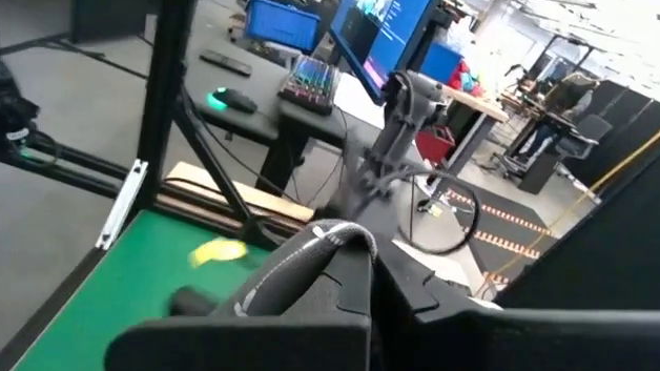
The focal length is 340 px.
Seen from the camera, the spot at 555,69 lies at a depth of 434.4 centimetres.
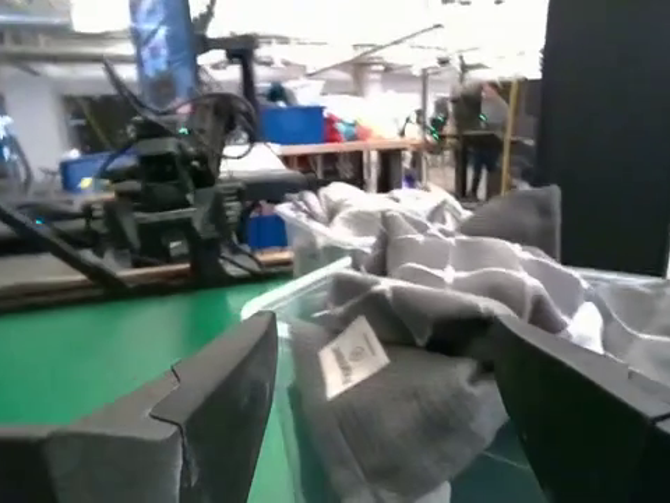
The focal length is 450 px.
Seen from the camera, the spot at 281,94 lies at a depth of 226.2 centimetres.
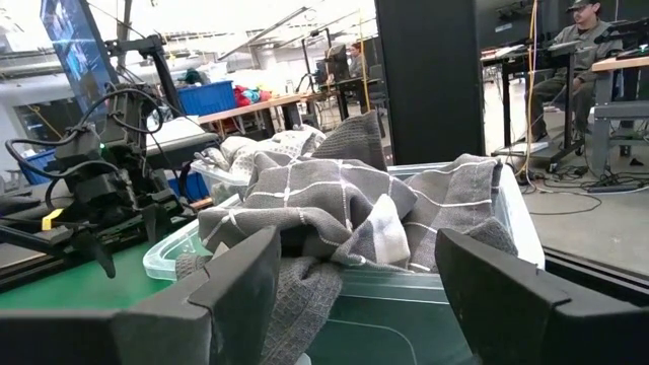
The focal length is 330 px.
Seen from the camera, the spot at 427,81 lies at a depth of 189.2 centimetres.
